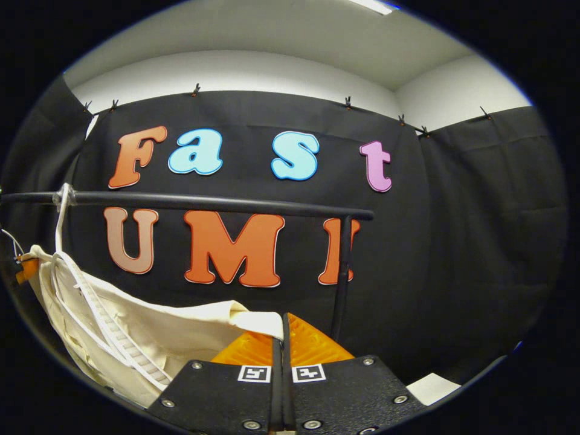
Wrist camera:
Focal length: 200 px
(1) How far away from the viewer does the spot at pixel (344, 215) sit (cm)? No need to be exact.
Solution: 30 centimetres.
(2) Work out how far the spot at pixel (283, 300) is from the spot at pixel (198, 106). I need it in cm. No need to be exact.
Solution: 111 centimetres.
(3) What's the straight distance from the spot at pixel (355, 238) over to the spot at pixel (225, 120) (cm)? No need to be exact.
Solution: 85 centimetres.
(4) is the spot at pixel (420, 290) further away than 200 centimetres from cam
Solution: No.
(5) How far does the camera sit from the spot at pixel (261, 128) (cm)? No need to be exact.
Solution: 78 centimetres.
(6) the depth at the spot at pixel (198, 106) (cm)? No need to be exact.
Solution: 74 centimetres.
